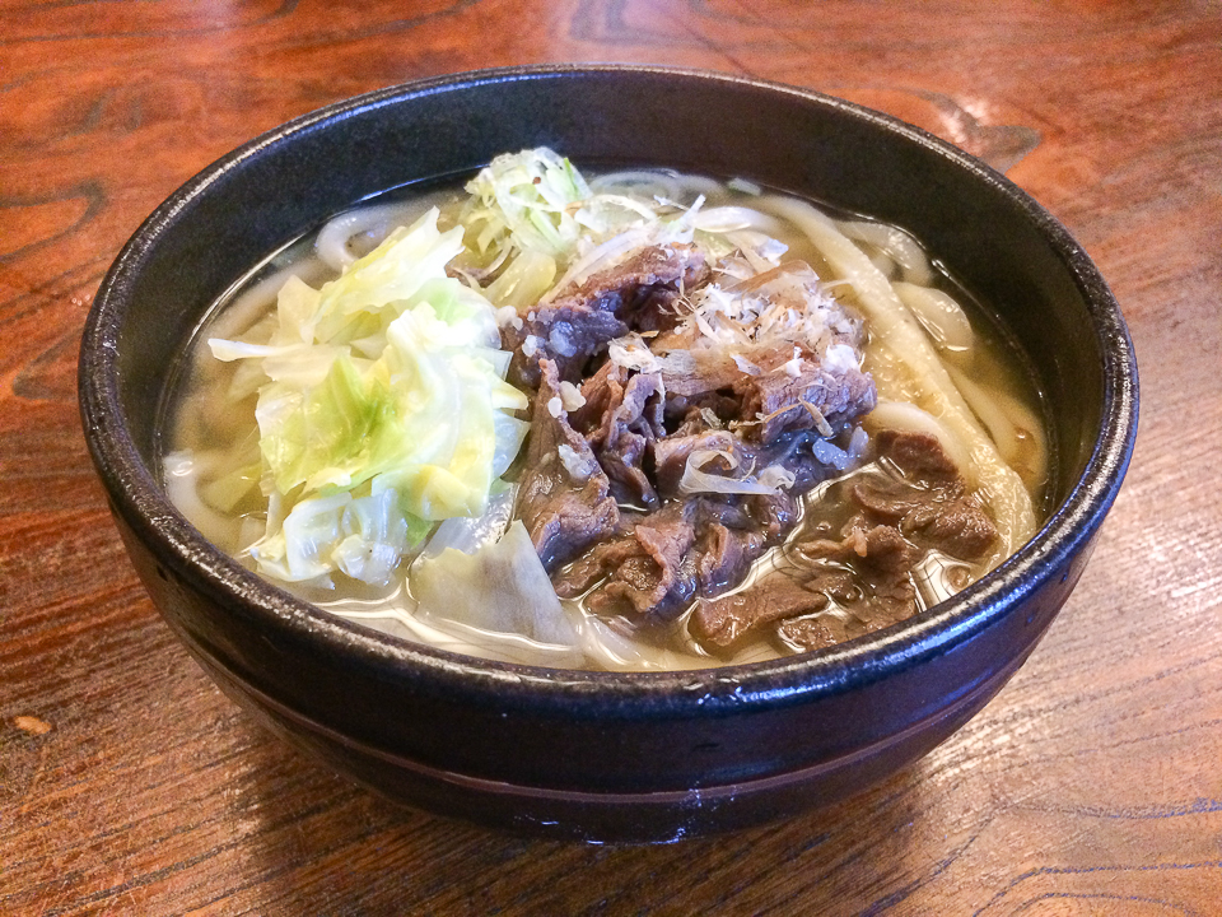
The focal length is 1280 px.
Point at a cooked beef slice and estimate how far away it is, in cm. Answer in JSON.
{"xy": [861, 553], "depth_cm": 26.1}
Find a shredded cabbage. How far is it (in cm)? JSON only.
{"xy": [377, 410], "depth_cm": 26.6}
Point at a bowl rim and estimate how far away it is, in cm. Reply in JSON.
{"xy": [574, 683], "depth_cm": 19.3}
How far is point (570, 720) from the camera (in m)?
0.192
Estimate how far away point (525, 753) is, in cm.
19.8
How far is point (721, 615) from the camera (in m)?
0.254
